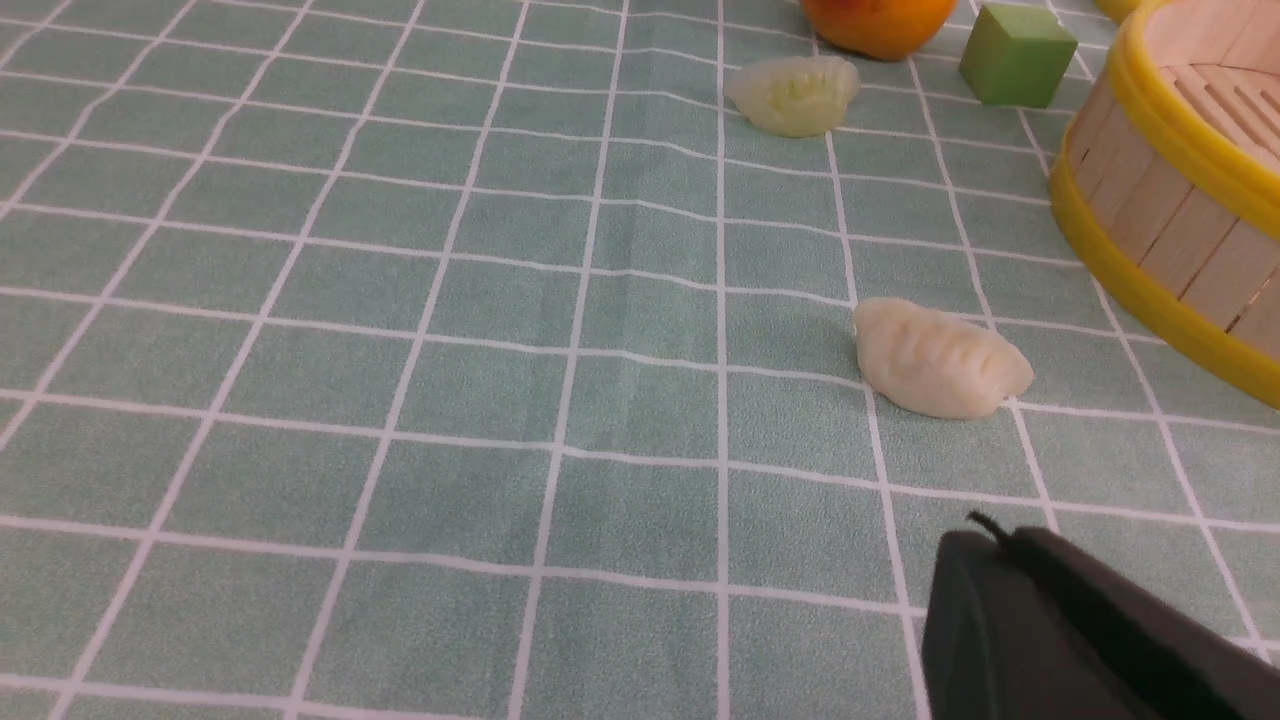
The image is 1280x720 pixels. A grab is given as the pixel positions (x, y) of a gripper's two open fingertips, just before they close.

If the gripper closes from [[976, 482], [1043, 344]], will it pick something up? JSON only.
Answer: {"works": false, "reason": "slips"}

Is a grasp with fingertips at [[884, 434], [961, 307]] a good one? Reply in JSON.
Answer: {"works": true}

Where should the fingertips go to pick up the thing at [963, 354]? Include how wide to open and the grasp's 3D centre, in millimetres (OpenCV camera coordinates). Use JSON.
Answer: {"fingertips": [[912, 299], [945, 429]], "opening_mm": 59, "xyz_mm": [92, -4, 294]}

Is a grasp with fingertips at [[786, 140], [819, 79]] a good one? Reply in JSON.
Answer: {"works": true}

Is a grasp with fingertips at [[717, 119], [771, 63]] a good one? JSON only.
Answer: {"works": false, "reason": "slips"}

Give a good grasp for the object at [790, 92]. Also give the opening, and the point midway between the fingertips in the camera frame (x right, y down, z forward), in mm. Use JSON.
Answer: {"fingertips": [[759, 51], [793, 147]], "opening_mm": 80, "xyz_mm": [57, -121, 398]}

